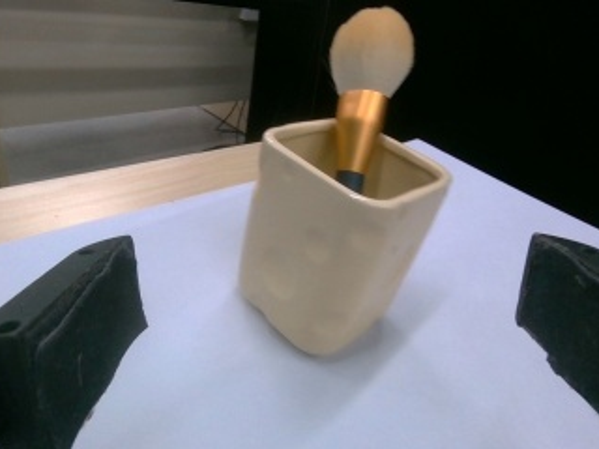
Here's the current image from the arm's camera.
Based on this photo, what's the distance between pixel x=249, y=70 and the brush at x=362, y=92? Tell me briefly. -> Approximately 1.682 m.
Distance, the cup at x=339, y=244 to pixel x=165, y=318? Tell me briefly. -> Just about 0.114 m.
I want the depth gap: how far behind the cup at x=339, y=244 is the brush at x=362, y=92? Tell me briefly. -> 0.041 m.
What's the depth to pixel x=165, y=318? Tell me briefly. -> It's 0.230 m away.
